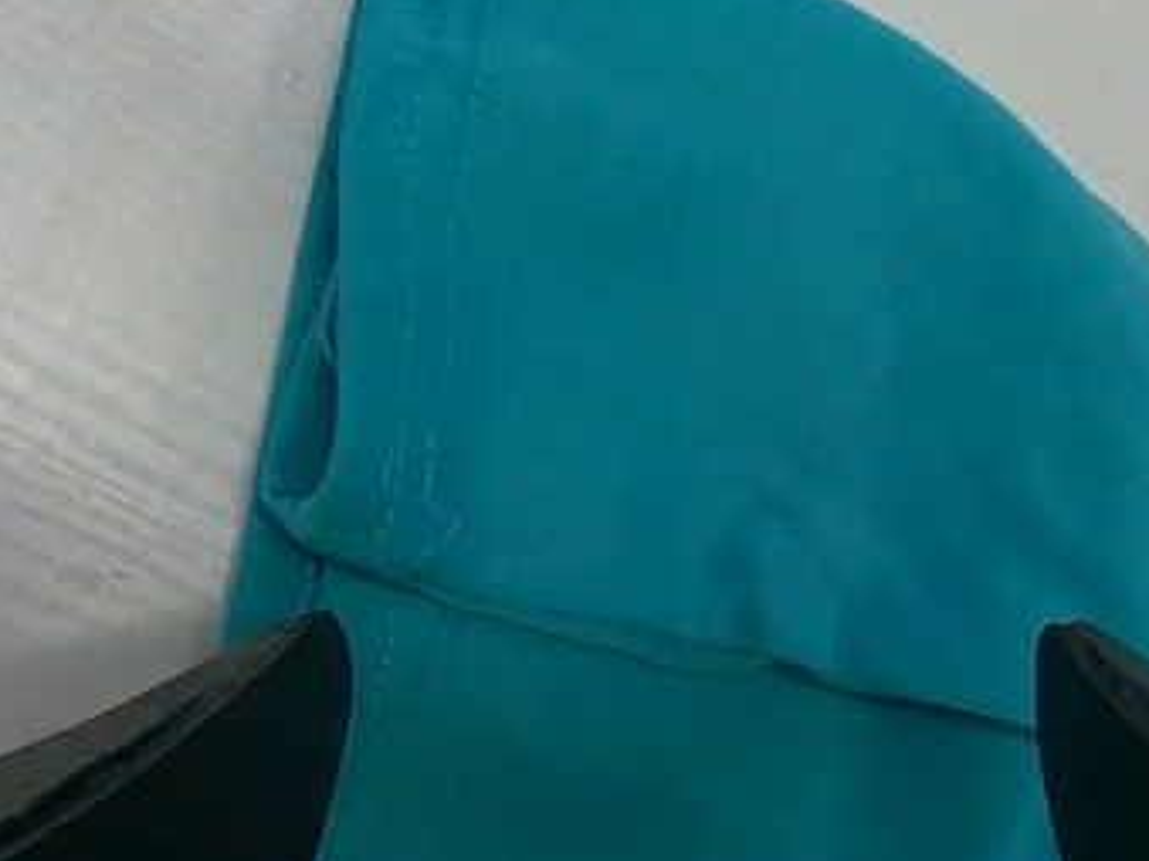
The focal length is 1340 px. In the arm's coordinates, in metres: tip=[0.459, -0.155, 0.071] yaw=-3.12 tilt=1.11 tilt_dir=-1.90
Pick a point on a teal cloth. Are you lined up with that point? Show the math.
Teal cloth: pixel (727, 381)
Where the gripper would land if lowered straight down: (517, 642)
Offset right in the picture ≈ 0.032 m
Offset up in the picture ≈ 0.040 m
Picture right, in the arm's axes = (cos(yaw), sin(yaw)) = (cos(-3.12), sin(-3.12)) = (-1.000, -0.022)
Picture up, in the arm's axes = (-sin(yaw), cos(yaw)) = (0.022, -1.000)
Move = offset right · picture right + offset up · picture up = 0.032 · (-1.000, -0.022) + 0.040 · (0.022, -1.000) = (-0.031, -0.041) m
Goal = tip + move = (0.459, -0.155) + (-0.031, -0.041) = (0.428, -0.196) m
Length of the move = √((-0.031)² + (-0.041)²) = 0.051 m
Lined up (within 0.02 m)? 0.051 ≥ 0.02, so no
